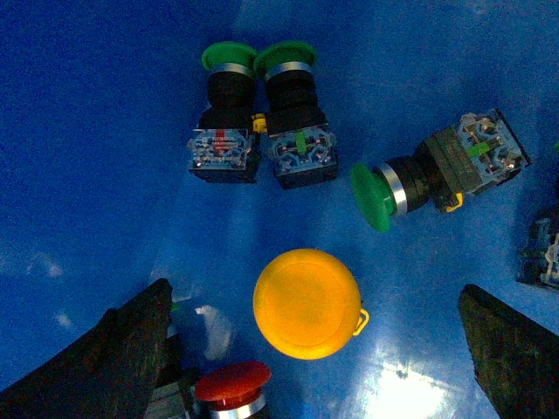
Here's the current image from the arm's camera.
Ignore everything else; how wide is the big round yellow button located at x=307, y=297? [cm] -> 3.8 centimeters
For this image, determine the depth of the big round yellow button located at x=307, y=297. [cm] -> 12.2 centimeters
